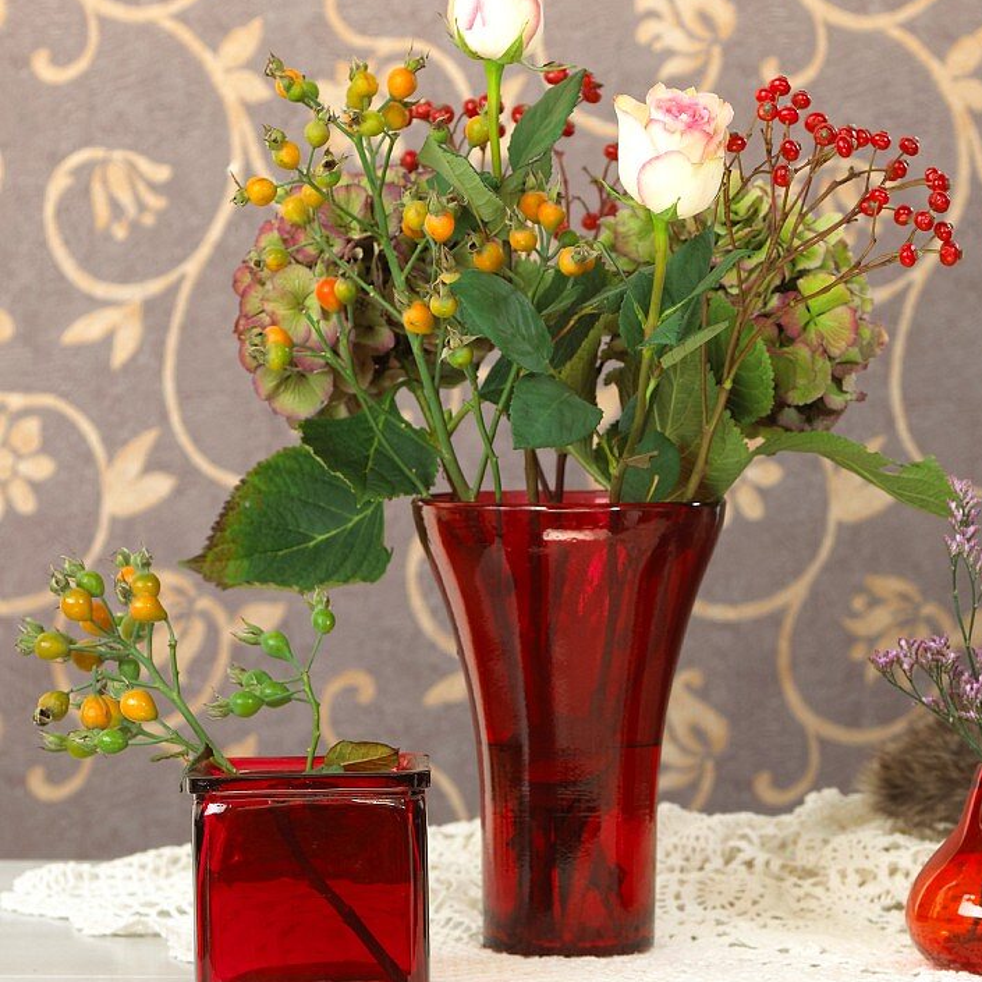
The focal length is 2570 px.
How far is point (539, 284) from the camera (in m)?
1.13
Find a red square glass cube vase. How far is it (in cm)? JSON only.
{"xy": [311, 885], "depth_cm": 107.4}
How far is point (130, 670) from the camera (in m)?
1.08
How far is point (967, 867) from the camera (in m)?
1.13
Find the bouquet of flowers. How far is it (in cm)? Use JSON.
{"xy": [553, 290], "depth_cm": 113.4}
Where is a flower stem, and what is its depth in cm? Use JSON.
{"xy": [645, 351], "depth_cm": 111.7}
